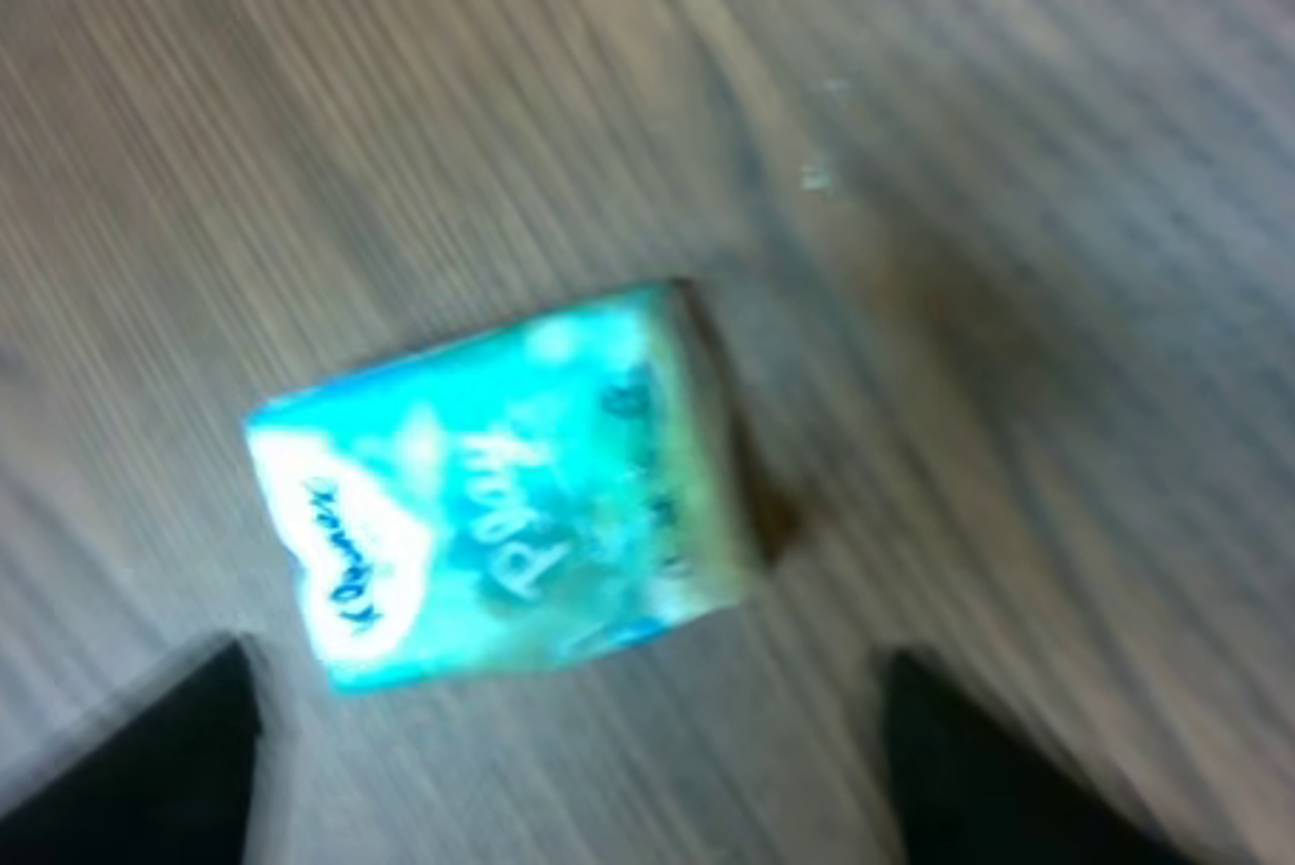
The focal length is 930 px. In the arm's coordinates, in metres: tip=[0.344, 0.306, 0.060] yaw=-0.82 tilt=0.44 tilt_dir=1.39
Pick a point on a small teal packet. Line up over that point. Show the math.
Small teal packet: at (497, 481)
Going straight down, the gripper lands at: (671, 567)
Offset right in the picture ≈ -0.026 m
Offset up in the picture ≈ 0.012 m
Picture right, in the arm's axes = (cos(yaw), sin(yaw)) = (cos(-0.82), sin(-0.82)) = (0.682, -0.731)
Picture up, in the arm's axes = (-sin(yaw), cos(yaw)) = (0.731, 0.682)
Move = offset right * picture right + offset up * picture up = -0.026 * (0.682, -0.731) + 0.012 * (0.731, 0.682) = (-0.009, 0.027) m
Goal = tip + move = (0.344, 0.306) + (-0.009, 0.027) = (0.335, 0.333) m
Distance to move = sqrt((-0.009)^2 + 0.027^2) = 0.028 m
Lined up before the move (within 0.02 m)? 0.028 >= 0.02, so no
